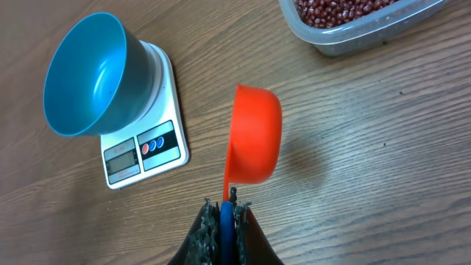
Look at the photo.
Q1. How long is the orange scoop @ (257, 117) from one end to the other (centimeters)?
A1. Somewhere around 5.5 cm.

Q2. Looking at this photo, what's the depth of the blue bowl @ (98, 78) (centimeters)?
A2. It's roughly 37.6 cm from the lens.

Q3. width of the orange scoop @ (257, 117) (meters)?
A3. Probably around 0.028 m.

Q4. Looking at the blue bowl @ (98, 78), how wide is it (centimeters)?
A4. It's about 16.3 cm across.

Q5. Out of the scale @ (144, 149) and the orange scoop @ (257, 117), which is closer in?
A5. The orange scoop, it seems.

